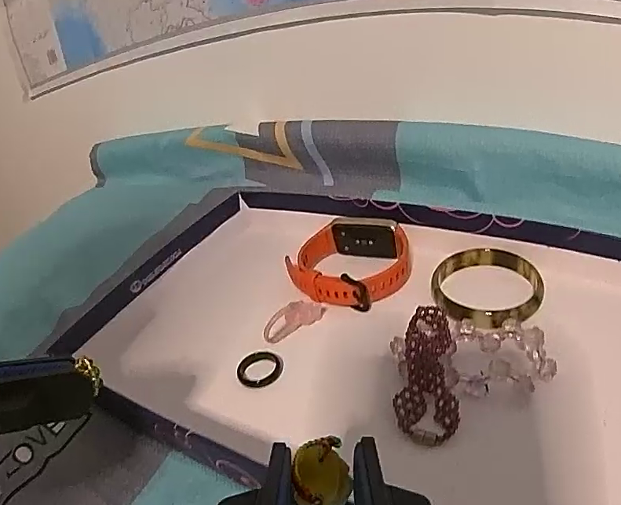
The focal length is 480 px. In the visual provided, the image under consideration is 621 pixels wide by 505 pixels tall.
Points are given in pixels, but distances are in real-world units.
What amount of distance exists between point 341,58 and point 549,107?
17.4 cm

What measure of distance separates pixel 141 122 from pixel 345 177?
0.969 feet

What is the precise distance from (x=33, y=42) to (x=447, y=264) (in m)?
0.680

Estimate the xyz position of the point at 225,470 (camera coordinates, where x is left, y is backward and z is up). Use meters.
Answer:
(0.035, -0.177, -0.086)

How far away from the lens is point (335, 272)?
293 mm

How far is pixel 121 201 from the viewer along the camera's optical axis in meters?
0.507

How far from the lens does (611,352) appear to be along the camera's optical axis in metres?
0.195

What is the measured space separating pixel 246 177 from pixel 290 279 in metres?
0.223

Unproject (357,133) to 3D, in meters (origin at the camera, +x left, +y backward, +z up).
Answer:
(-0.039, -0.400, 0.102)

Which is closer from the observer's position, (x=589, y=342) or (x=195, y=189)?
(x=589, y=342)

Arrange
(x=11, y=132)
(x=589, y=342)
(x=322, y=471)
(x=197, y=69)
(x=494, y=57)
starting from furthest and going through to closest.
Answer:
(x=11, y=132), (x=197, y=69), (x=494, y=57), (x=589, y=342), (x=322, y=471)

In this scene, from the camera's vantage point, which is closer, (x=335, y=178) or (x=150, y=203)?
(x=335, y=178)

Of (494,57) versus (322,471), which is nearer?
(322,471)

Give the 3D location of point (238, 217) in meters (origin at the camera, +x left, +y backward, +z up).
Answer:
(0.054, -0.359, 0.027)

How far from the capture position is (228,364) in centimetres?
24.4

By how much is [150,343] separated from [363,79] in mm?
271

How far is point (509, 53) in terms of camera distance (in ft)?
1.024

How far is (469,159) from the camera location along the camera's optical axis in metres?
0.352

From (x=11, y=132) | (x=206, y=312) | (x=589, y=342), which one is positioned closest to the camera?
(x=589, y=342)

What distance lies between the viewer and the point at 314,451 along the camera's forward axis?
0.119m

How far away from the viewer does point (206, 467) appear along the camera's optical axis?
0.627ft

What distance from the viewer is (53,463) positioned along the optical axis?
0.679ft

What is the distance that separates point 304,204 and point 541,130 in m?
0.188
